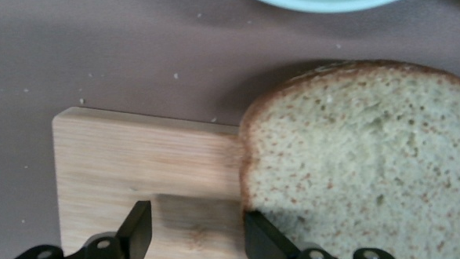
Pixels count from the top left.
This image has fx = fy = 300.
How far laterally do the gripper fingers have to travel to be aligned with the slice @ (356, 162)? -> 2.7 inches to the right
